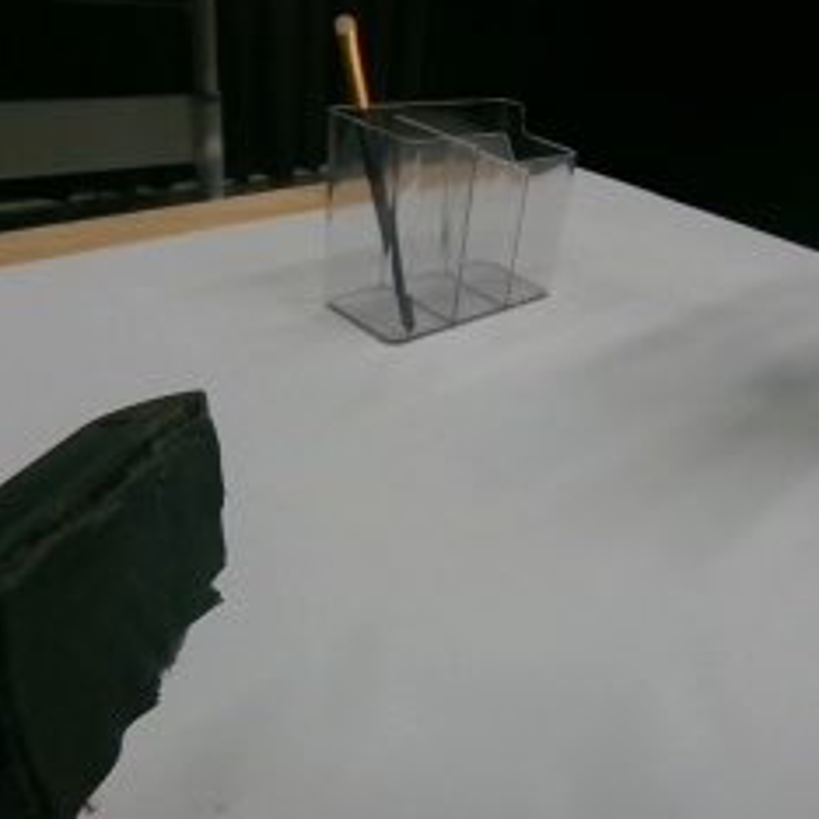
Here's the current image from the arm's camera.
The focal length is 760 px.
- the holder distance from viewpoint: 36.9 cm
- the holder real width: 13.2 cm
